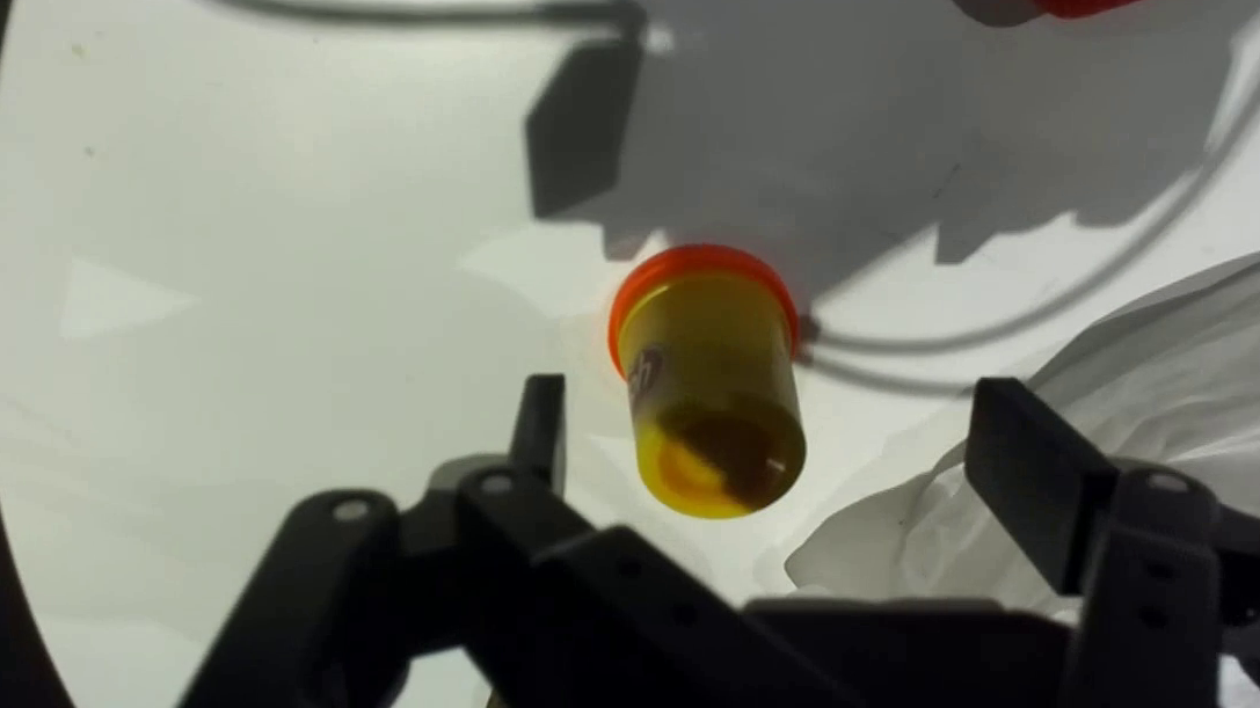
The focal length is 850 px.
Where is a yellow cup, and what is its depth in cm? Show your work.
Position in the image: (714, 371)
Edges: (627, 388), (793, 376)
Size in the image = sqrt((793 - 627)**2 + (388 - 376)**2) = 166 px
True size ~ 3.7 cm
Depth = focal length * true size / size in the image = 850 * 3.7 / 166 = 18.9 cm
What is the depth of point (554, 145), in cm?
21.0
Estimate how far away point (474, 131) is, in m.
0.208
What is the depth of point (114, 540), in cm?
28.1
